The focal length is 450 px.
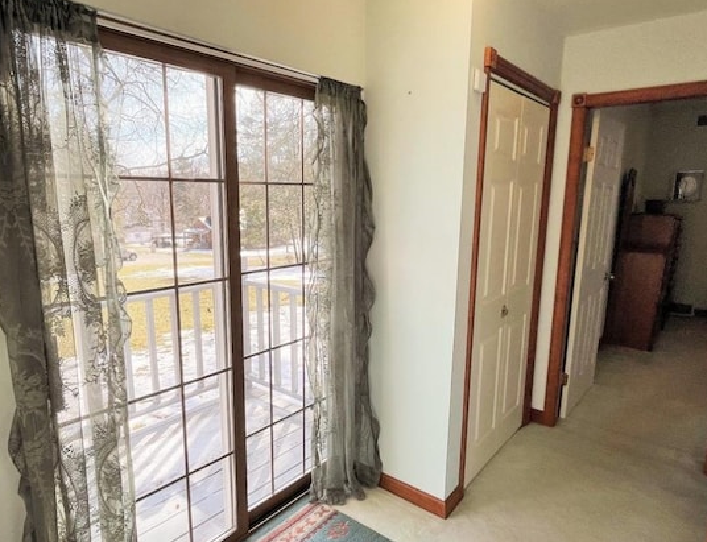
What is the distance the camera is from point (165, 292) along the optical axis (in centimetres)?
157

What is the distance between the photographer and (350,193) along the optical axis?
6.82ft

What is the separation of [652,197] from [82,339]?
6.65m

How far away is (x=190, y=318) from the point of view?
1.68 metres

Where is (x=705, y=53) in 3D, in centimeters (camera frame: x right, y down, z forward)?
(179, -111, 242)

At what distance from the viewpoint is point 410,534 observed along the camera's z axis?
2.05 metres

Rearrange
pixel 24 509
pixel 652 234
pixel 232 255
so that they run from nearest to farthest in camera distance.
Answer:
pixel 24 509, pixel 232 255, pixel 652 234

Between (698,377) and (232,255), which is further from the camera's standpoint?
(698,377)

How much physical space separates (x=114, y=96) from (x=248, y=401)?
1.32 m

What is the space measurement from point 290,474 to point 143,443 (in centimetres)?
88

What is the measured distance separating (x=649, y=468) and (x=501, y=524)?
1.12 metres

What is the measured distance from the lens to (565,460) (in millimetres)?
2692

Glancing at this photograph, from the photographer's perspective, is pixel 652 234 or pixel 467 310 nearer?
pixel 467 310

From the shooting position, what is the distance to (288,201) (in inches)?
79.2

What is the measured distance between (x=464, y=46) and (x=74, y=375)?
1.82 m

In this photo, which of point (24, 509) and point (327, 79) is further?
point (327, 79)

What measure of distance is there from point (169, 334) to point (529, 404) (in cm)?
248

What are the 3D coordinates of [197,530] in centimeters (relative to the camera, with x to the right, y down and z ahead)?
(-65, 109, 183)

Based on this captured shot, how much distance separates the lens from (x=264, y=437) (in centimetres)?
210

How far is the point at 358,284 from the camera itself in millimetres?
2197

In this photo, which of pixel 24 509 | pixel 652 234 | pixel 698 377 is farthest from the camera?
pixel 652 234

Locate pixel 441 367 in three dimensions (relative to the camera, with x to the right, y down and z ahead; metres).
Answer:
(0.40, 0.45, 2.08)

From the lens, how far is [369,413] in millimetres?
2330
